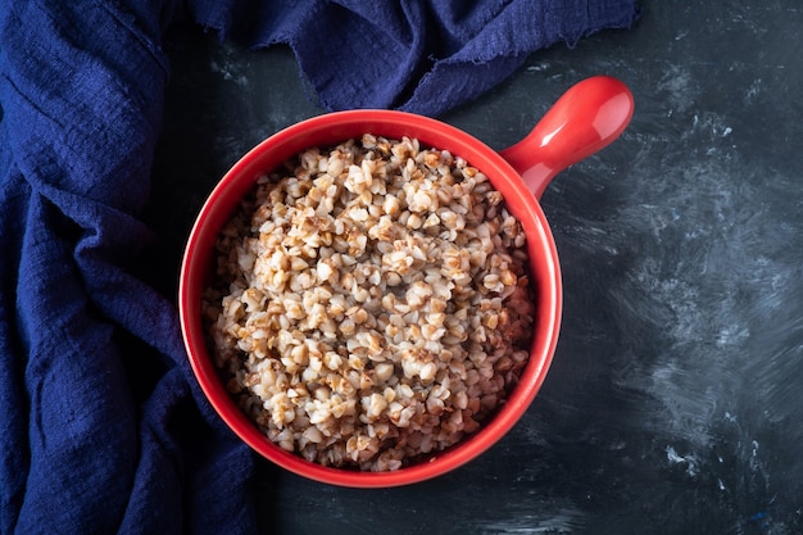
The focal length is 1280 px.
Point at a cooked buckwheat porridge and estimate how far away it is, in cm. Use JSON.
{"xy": [371, 302], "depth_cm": 46.1}
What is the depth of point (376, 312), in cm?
46.4
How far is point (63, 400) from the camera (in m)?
0.480
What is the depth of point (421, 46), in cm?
51.6
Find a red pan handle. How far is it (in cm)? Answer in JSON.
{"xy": [572, 130], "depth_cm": 46.2}
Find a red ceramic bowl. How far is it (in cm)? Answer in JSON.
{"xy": [518, 191], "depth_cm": 46.7}
